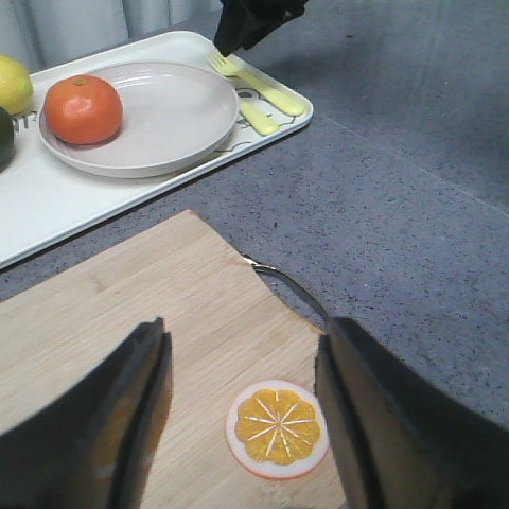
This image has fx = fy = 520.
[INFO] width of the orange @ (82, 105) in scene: 7 centimeters
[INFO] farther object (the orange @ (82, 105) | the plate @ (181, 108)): the plate
